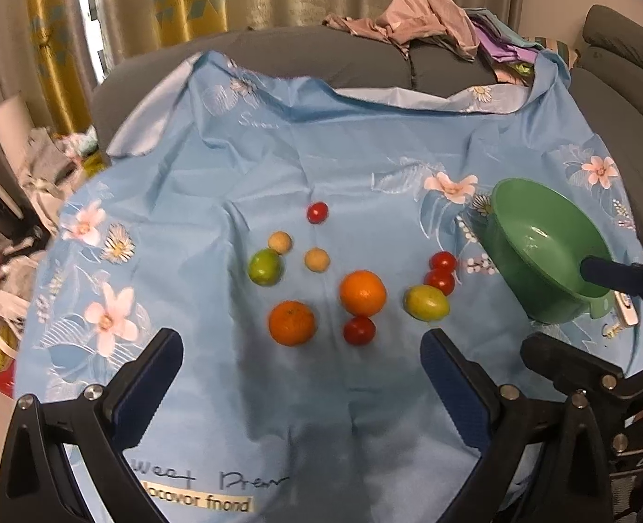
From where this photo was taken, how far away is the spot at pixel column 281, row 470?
about 16.2 cm
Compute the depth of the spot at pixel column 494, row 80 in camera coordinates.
about 56.8 cm
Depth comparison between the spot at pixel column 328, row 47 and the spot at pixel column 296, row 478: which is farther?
the spot at pixel column 328, row 47
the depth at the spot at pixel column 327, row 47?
about 50.1 cm
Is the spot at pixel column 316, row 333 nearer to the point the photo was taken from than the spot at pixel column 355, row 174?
yes
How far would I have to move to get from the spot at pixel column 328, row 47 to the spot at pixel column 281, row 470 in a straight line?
about 70.7 cm
